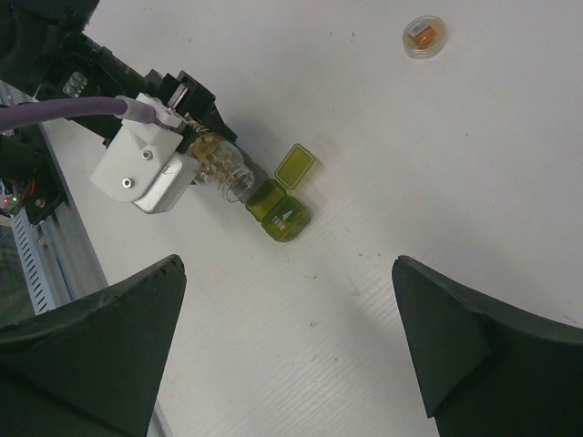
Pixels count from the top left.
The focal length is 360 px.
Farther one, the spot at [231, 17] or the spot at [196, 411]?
the spot at [231, 17]
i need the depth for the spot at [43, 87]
22.4 cm
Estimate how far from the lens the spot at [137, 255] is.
42.6 cm
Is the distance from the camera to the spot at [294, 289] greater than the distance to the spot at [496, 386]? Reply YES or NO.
YES
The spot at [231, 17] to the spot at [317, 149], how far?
24.4 cm
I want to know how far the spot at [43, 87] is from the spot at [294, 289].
24.8 cm
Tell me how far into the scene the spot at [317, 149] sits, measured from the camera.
36.6 cm
